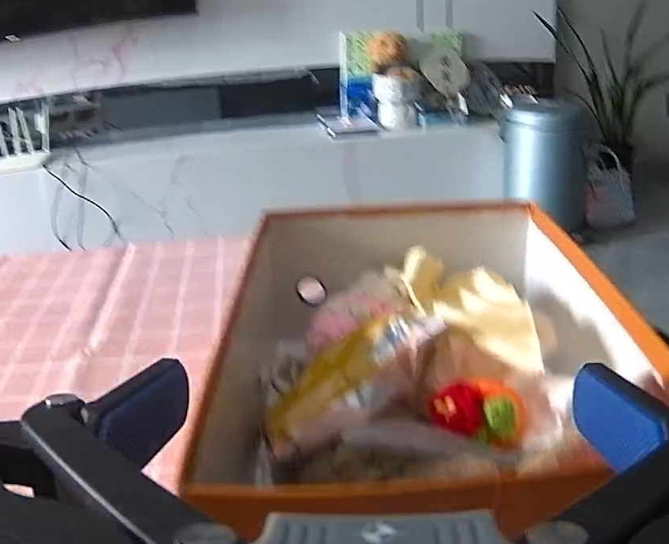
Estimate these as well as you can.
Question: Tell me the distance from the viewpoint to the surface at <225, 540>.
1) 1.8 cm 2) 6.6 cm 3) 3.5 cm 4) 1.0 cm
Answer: 2

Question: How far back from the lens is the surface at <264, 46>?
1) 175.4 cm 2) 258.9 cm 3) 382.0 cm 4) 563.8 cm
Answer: 1

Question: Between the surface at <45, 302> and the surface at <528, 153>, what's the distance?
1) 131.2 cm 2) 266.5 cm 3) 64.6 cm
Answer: 1

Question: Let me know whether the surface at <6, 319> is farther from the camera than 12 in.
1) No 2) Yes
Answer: 2

